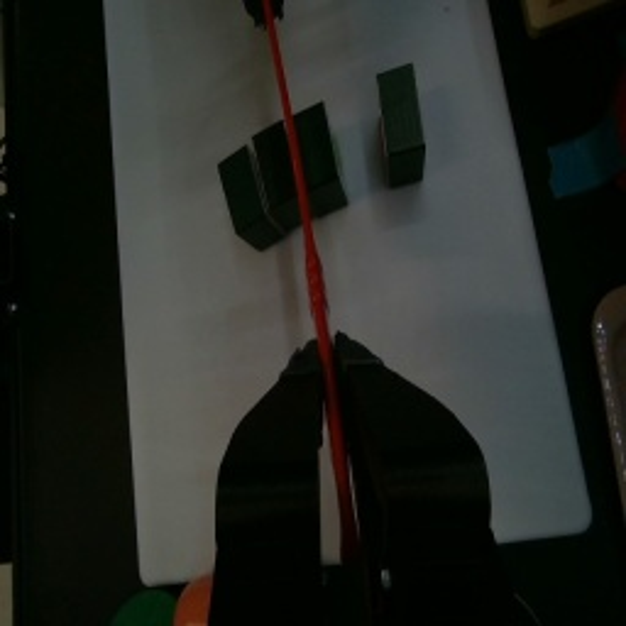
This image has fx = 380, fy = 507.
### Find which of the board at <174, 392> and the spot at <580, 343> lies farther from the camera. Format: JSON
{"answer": "board at <174, 392>"}

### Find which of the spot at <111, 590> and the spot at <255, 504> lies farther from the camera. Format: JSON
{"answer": "spot at <111, 590>"}

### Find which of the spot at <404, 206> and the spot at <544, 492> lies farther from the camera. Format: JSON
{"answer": "spot at <404, 206>"}

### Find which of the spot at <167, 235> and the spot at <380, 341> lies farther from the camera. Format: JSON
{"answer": "spot at <167, 235>"}

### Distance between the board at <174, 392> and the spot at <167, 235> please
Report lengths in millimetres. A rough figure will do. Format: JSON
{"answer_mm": 83}

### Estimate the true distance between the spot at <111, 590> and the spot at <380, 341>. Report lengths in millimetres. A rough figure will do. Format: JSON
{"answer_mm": 222}

